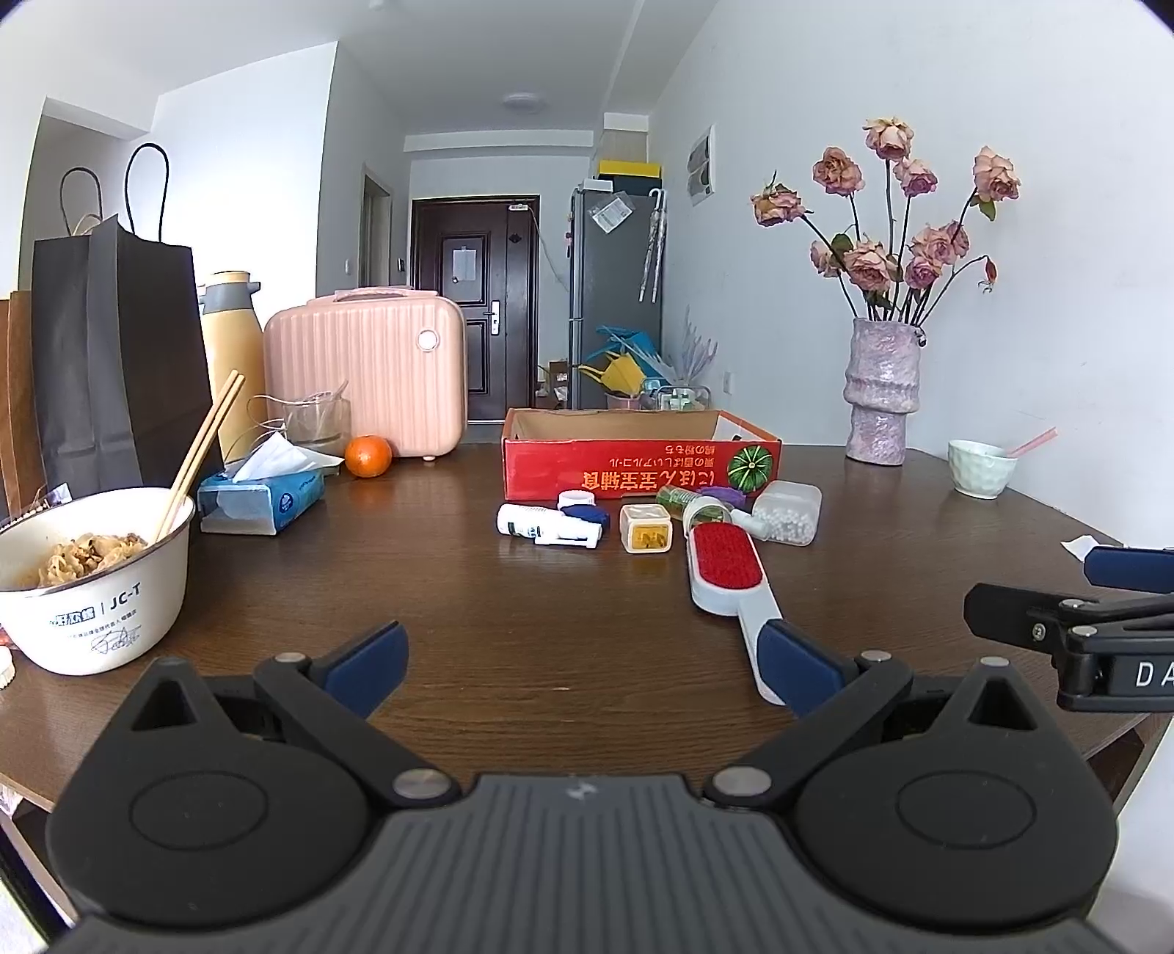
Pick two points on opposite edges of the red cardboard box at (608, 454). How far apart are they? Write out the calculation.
Real size ≈ 32.3 cm
Edge pixels: (503, 454), (780, 454)
Apparent size = 780 - 503 = 277 px
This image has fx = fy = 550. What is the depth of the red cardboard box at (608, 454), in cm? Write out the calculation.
Depth = focal length × real size / apparent size = 550 × 32.3 / 277 = 64.1 cm
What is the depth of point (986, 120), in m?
0.610
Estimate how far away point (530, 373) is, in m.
4.961
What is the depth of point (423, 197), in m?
4.328
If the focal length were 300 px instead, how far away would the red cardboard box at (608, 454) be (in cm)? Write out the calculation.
Depth = focal length × real size / apparent size = 300 × 32.3 / 277 = 35.0 cm
